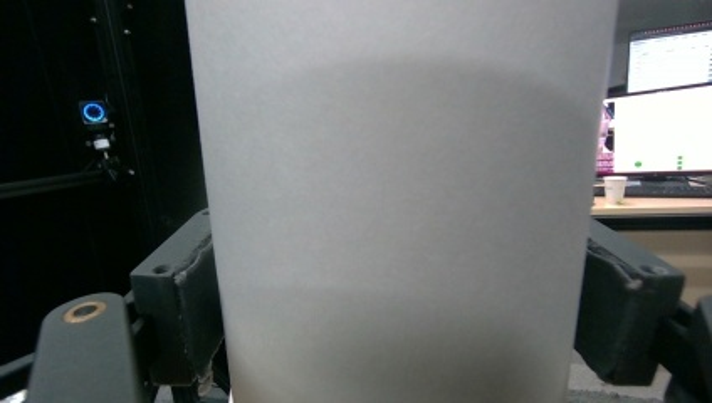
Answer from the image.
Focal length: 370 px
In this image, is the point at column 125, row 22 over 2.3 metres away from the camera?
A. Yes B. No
B
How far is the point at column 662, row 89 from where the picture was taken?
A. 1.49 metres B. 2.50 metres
A
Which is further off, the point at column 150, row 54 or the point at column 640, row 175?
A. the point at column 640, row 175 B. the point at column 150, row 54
A
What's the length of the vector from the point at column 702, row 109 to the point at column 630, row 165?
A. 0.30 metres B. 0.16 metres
A
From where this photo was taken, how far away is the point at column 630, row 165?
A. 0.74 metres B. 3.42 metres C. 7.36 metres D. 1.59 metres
D
